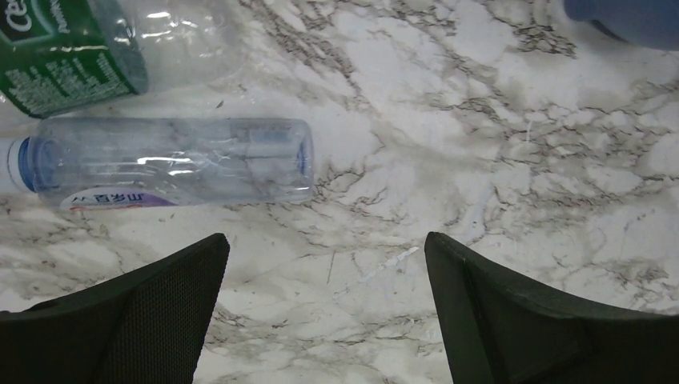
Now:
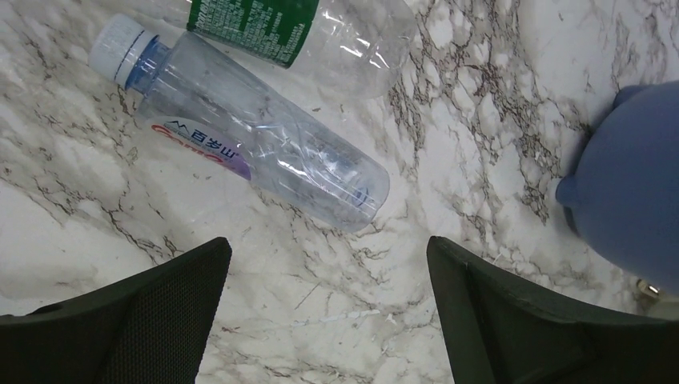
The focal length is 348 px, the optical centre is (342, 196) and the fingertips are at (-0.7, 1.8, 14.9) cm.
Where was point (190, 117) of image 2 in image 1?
[80, 189]
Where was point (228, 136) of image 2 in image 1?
[125, 184]
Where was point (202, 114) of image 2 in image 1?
[88, 180]
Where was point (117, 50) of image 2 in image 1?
[3, 170]
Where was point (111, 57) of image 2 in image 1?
[2, 177]
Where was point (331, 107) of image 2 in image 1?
[231, 94]
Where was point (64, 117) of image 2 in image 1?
[40, 232]
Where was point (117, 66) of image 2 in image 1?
[11, 182]
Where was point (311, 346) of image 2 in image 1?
[367, 306]
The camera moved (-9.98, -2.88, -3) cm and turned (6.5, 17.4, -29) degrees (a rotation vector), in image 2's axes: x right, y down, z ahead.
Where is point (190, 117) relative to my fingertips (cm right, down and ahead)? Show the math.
Match in image 1: (80, 189)
Lens distortion: small
With the camera's turn undone = (80, 189) rotated by (-6.5, -17.4, 29) degrees = (-85, 32)
Shift in x = -85 - 190 = -275 px
Pixels from centre = -85 - 342 = -427 px
Depth = (focal length * move right - pixels from centre * move ahead) / shift = (348 * (-9.98) - (-427) * (-3)) / (-275) = (-3473.04 - 1281) / (-275) = -4754.04 / (-275) = 17.3 cm
Right of the camera = (x - centre x) * depth / focal length = (190 - 342) * 17.3 / 348 = -7.6 cm
Down from the camera = (y - centre y) * depth / focal length = (117 - 196) * 17.3 / 348 = -3.9 cm
Offset = (right, down, depth) - fingertips = (-7.6, -3.9, 17.3) - (-0.7, 1.8, 14.9) = (-6.9, -5.7, 2.4) cm
Between the fingers? no
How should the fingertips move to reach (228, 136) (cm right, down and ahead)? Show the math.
Match in image 1: (125, 184)
Lens distortion: small
With the camera's turn undone = (125, 184) rotated by (-6.5, -17.4, 29) degrees = (-15, 62)
Shift in x = -15 - 228 = -243 px
Pixels from centre = -15 - 342 = -357 px
Depth = (focal length * move right - pixels from centre * move ahead) / shift = (348 * (-9.98) - (-357) * (-3)) / (-243) = (-3473.04 - 1071) / (-243) = -4544.04 / (-243) = 18.7 cm
Right of the camera = (x - centre x) * depth / focal length = (228 - 342) * 18.7 / 348 = -6.1 cm
Down from the camera = (y - centre y) * depth / focal length = (136 - 196) * 18.7 / 348 = -3.2 cm
Offset = (right, down, depth) - fingertips = (-6.1, -3.2, 18.7) - (-0.7, 1.8, 14.9) = (-5.4, -5.0, 3.8) cm
Between the fingers? no
